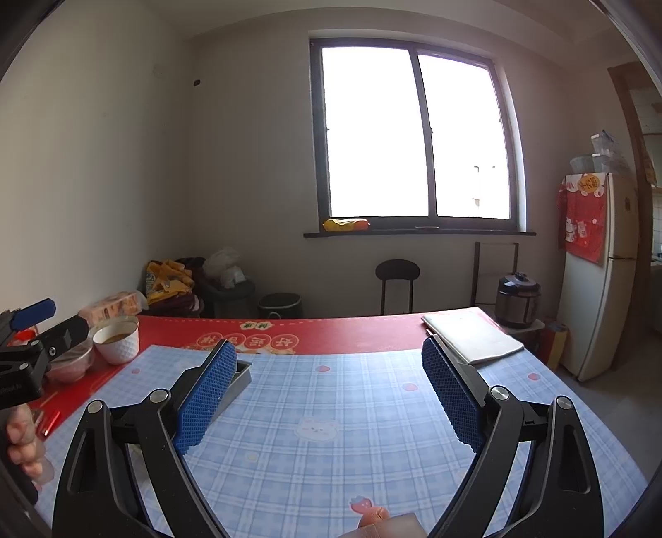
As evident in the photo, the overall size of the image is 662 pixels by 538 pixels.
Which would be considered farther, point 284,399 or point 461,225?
point 461,225

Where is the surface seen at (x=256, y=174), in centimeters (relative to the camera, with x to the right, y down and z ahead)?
(-40.3, -58.2, 136.0)

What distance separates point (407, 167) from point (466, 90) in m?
0.849

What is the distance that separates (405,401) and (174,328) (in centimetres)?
69.6

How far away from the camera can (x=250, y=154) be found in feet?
4.381

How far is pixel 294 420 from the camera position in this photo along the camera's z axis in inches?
14.18

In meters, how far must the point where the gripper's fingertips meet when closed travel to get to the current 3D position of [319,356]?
0.451

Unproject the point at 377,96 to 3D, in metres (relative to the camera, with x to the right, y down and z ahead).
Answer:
(0.332, -1.155, 1.333)

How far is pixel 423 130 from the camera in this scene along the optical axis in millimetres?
1361

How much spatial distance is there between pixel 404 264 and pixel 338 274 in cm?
37.4

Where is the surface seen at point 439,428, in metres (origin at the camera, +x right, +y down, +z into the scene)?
(0.169, 0.230, 0.307)

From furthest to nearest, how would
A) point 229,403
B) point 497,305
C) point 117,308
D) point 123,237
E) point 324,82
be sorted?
1. point 324,82
2. point 497,305
3. point 123,237
4. point 117,308
5. point 229,403

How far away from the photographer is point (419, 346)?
1.825 ft

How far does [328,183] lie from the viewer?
1.471 meters

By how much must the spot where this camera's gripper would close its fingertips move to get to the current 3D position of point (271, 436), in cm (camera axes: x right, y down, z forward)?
(-8.3, 20.5, 19.3)

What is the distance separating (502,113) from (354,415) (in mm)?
2081

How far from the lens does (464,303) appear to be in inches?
57.40

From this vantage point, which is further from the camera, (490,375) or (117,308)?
(117,308)

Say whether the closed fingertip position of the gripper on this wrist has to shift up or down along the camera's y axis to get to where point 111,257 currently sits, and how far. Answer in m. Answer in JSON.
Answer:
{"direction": "up", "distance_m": 0.113}

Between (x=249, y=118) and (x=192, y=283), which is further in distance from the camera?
(x=249, y=118)

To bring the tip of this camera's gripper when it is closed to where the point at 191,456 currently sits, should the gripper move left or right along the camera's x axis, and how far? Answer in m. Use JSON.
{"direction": "left", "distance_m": 0.197}

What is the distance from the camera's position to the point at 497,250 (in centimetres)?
137.2

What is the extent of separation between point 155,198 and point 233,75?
3.077 ft

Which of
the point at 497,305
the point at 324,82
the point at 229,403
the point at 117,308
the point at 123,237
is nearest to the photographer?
the point at 229,403

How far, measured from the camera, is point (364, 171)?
146.0 centimetres

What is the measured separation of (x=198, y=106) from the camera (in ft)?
4.099

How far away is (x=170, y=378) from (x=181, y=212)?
1.221 metres
